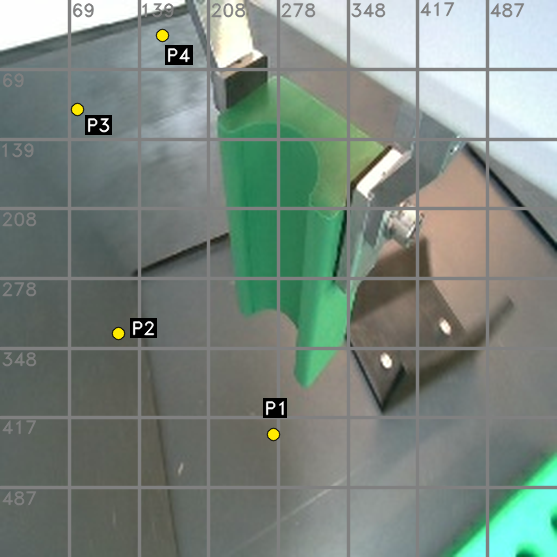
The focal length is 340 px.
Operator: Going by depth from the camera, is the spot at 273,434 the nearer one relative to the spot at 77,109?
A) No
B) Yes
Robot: B
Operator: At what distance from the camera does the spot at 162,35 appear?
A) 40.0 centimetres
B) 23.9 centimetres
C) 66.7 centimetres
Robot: A
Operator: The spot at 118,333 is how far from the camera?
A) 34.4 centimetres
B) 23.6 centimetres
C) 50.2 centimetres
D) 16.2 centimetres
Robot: A
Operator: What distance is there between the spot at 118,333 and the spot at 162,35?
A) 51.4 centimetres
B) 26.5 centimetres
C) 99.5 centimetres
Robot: B
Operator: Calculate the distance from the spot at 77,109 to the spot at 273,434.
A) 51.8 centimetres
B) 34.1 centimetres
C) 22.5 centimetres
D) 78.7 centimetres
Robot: B
